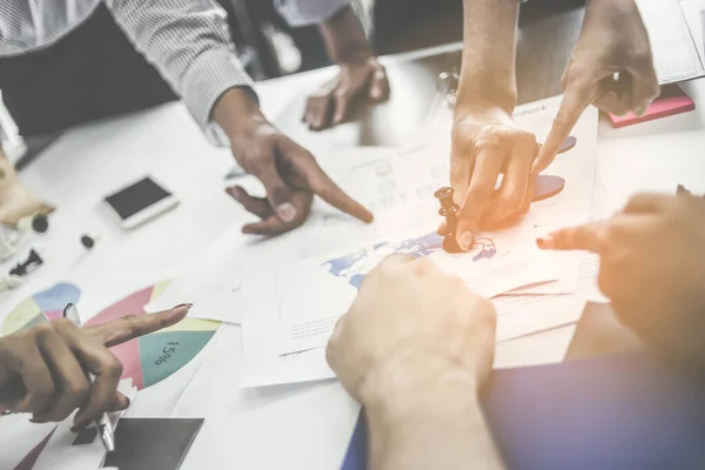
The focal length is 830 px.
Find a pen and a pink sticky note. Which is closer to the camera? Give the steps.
Pen: at (103, 417), depth ≈ 75.9 cm
Pink sticky note: at (658, 108), depth ≈ 84.0 cm
Depths: 75.9 < 84.0
Closer: pen
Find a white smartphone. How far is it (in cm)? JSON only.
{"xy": [139, 202], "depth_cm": 105.9}
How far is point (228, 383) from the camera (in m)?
0.76
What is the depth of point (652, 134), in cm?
82.9
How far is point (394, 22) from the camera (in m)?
1.18
